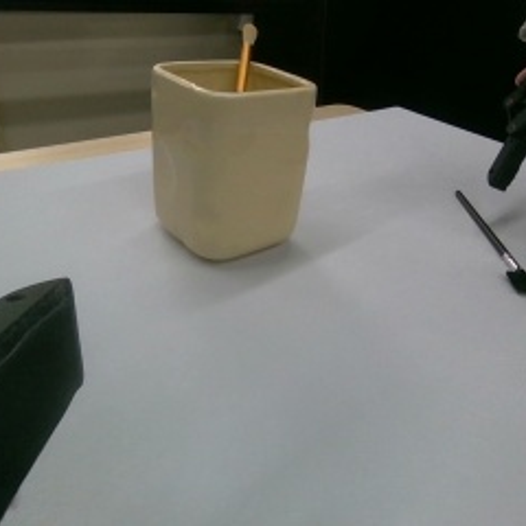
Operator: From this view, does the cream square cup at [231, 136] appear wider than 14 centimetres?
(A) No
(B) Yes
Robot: (A) No
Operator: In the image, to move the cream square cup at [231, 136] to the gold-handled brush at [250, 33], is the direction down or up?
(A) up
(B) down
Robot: (A) up
